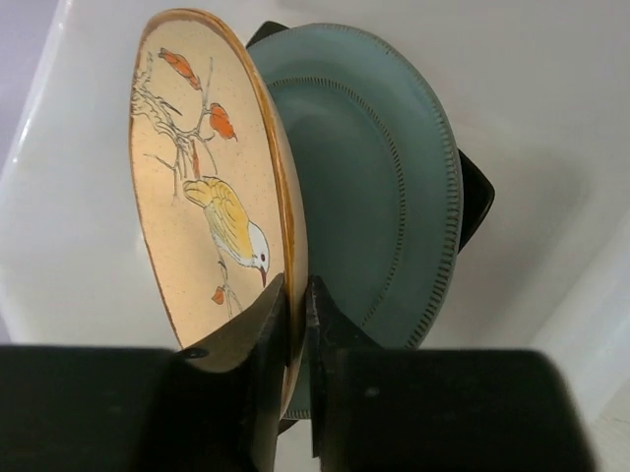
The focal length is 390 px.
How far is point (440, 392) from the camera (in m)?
0.032
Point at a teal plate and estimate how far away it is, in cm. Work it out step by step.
Location: (375, 149)
Opposite edges: (332, 24), (419, 342)
Apparent size = sqrt((419 - 332)**2 + (342 - 24)**2) = 330 px
Actual size ~ 15.7 cm
Distance from the camera = focal length * actual size / apparent size = 390 * 15.7 / 330 = 18.6 cm
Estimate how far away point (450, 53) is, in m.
0.235
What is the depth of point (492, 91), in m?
0.219
